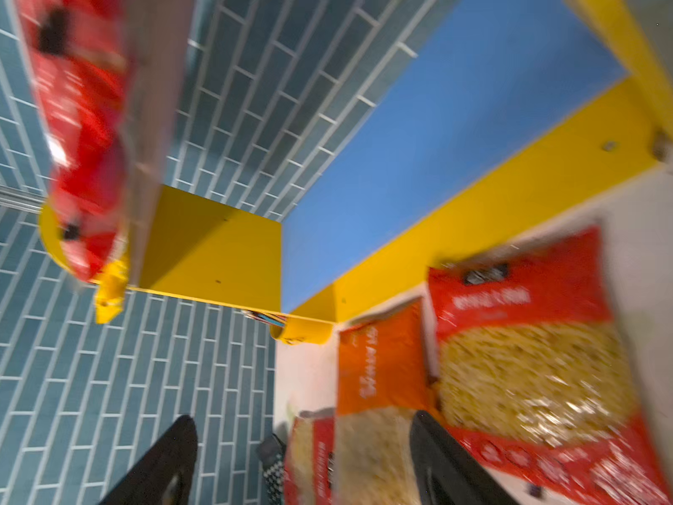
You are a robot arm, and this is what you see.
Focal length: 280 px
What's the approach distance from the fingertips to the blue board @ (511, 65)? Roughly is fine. Approximately 9 inches.
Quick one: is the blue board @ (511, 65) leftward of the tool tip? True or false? False
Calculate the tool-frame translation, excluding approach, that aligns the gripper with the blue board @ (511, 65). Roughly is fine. Right: 8 inches and up: 5 inches.
